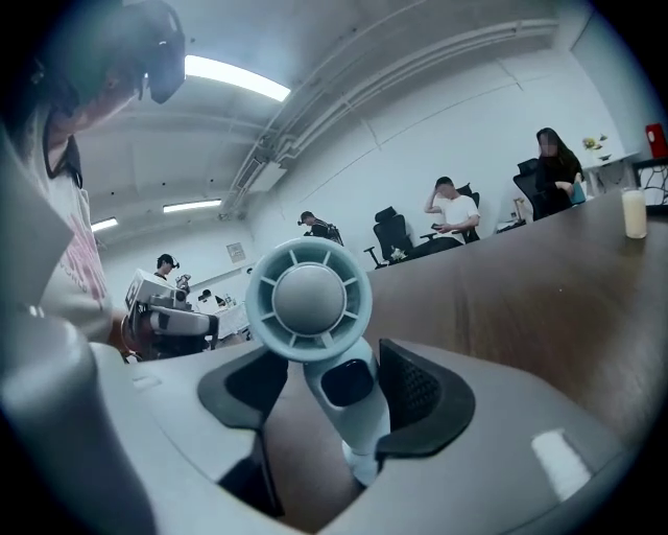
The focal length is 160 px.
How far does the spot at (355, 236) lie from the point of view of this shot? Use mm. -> 2776 mm
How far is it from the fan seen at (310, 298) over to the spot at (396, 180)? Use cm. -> 254.1 cm
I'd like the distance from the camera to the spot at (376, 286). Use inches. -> 20.2 in
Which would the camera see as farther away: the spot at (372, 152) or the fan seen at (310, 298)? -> The spot at (372, 152)
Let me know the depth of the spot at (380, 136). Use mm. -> 2016 mm
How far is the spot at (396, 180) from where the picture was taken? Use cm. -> 211.5 cm
